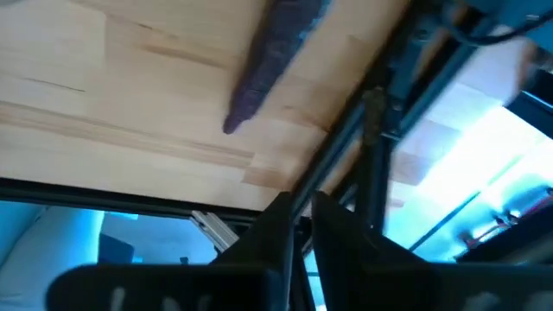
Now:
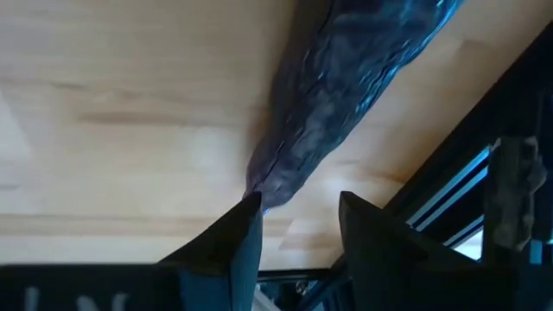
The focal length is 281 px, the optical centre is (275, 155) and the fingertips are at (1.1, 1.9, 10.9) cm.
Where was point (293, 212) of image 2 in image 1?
[254, 145]
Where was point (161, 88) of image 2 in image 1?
[192, 35]
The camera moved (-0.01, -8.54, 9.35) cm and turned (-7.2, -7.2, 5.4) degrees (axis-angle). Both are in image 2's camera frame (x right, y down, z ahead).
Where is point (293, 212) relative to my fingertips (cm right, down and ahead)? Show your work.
Same point in image 1: (254, 145)
Lens distortion: small
With the camera's turn undone = (254, 145) rotated by (7.2, 7.2, -5.4) degrees = (287, 110)
Disparity in y = 110 - 212 = -102 px
Pixels from centre = 110 - 155 = -45 px
Depth = (focal length * move down - pixels from centre * move ahead) / disparity = (281 * (-8.54) - (-45) * 9.35) / (-102) = (-2399.74 - (-420.75)) / (-102) = -1978.99 / (-102) = 19.4 cm
Right of the camera = (x - centre x) * depth / focal length = (293 - 275) * 19.4 / 281 = 1.2 cm
Down from the camera = (y - centre y) * depth / focal length = (212 - 155) * 19.4 / 281 = 3.9 cm
From the fingertips = (right, down, depth) - fingertips = (1.2, 3.9, 19.4) - (1.1, 1.9, 10.9) = (0.1, 2.0, 8.5) cm
If I closed now, would that point be between the fingertips? no
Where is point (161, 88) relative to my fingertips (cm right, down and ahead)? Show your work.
Same point in image 1: (192, 35)
Lens distortion: small
With the camera's turn undone = (192, 35) rotated by (7.2, 7.2, -5.4) degrees = (213, 3)
Disparity in y = 3 - 88 = -85 px
Pixels from centre = 3 - 155 = -152 px
Depth = (focal length * move down - pixels from centre * move ahead) / disparity = (281 * (-8.54) - (-152) * 9.35) / (-85) = (-2399.74 - (-1421.2)) / (-85) = -978.54 / (-85) = 11.5 cm
Right of the camera = (x - centre x) * depth / focal length = (161 - 275) * 11.5 / 281 = -4.7 cm
Down from the camera = (y - centre y) * depth / focal length = (88 - 155) * 11.5 / 281 = -2.7 cm
From the fingertips = (right, down, depth) - fingertips = (-4.7, -2.7, 11.5) - (1.1, 1.9, 10.9) = (-5.8, -4.6, 0.6) cm
If I closed now, would that point be between the fingertips? no
